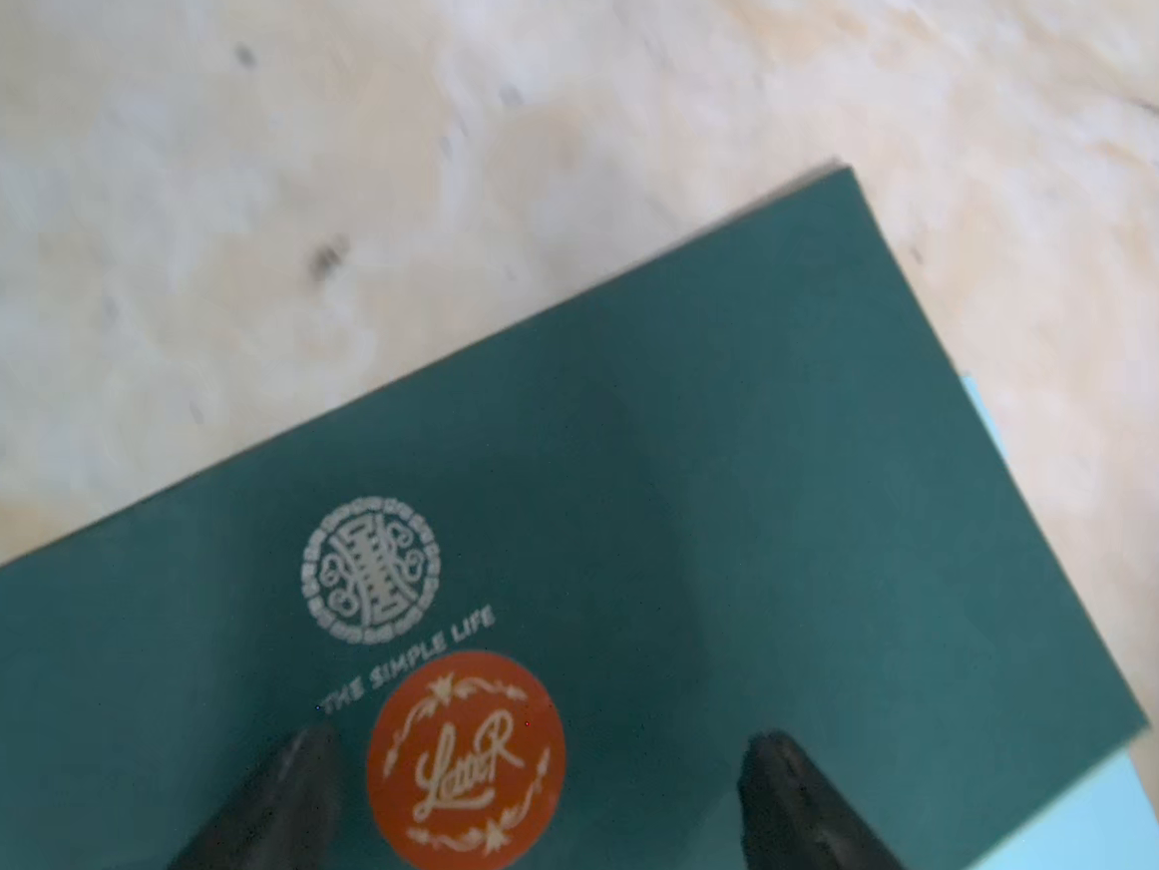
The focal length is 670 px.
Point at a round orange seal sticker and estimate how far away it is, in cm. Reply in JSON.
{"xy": [468, 765], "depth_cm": 9.4}
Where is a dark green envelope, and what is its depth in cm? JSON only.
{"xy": [558, 511], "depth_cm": 10.5}
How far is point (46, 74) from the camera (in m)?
0.100
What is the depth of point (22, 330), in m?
0.096
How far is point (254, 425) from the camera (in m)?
0.101
